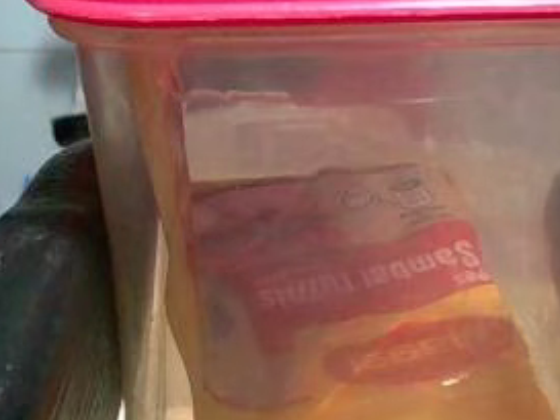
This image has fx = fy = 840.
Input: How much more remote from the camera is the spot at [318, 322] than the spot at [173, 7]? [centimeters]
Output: ~2.7 cm.
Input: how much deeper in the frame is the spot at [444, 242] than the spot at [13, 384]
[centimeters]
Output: ~2.4 cm.
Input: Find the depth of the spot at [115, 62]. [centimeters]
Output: ~6.7 cm.
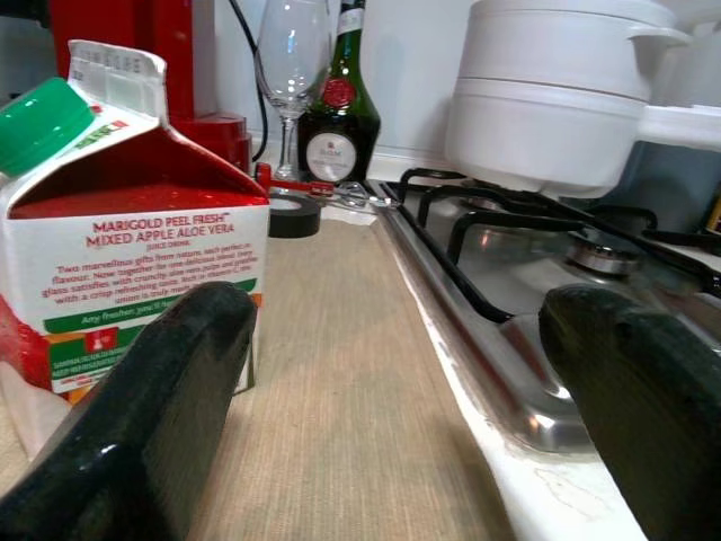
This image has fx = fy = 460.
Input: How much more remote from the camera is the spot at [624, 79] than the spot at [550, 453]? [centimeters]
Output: ~24.0 cm.
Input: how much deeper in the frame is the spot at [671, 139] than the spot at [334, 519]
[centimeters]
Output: ~30.7 cm.
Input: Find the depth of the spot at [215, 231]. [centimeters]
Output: ~13.6 cm.
